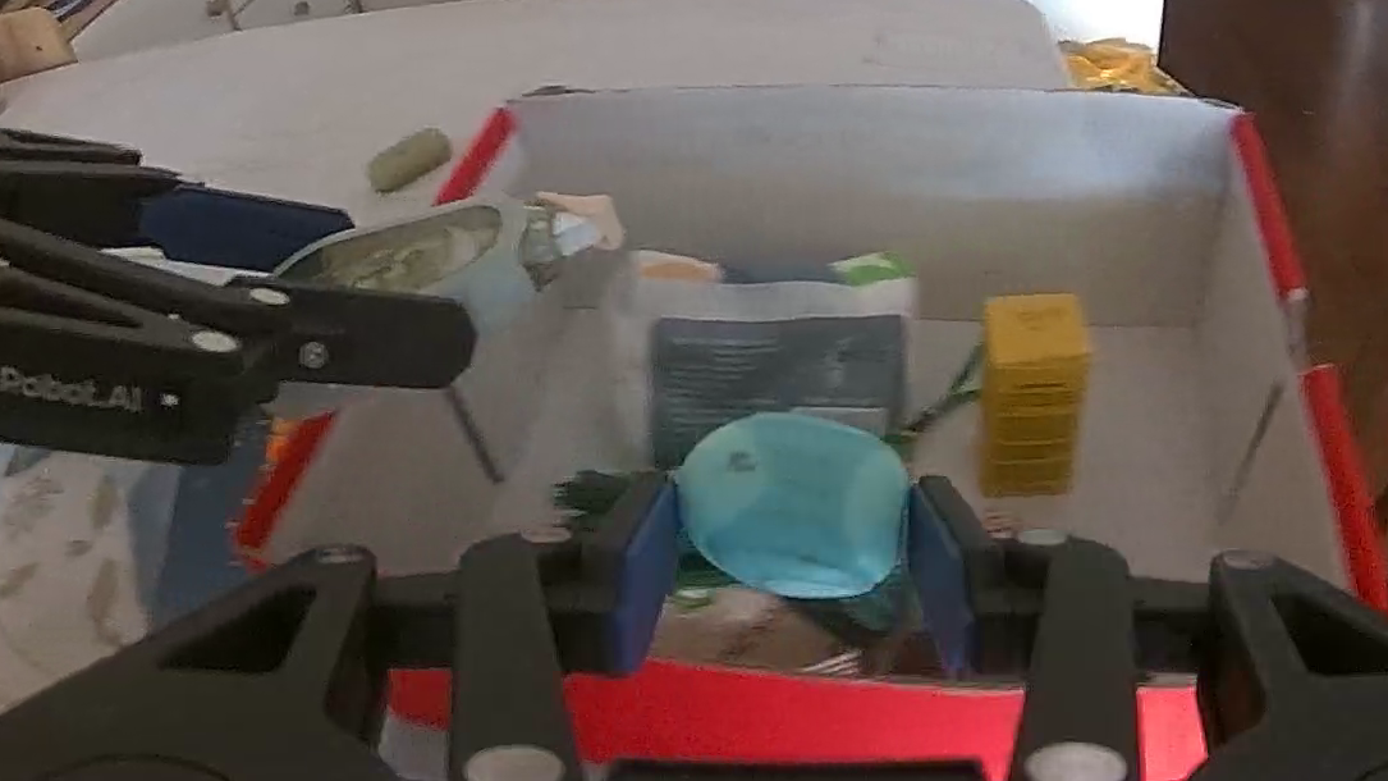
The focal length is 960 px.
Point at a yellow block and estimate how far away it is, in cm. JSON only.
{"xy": [1033, 394], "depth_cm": 29.4}
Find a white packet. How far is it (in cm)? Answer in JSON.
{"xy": [780, 356], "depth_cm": 33.7}
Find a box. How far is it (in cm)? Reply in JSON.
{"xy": [1160, 425], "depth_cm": 34.5}
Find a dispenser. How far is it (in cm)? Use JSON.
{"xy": [408, 266], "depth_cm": 19.5}
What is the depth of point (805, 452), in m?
0.14
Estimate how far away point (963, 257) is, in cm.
37.6
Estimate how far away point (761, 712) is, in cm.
18.7
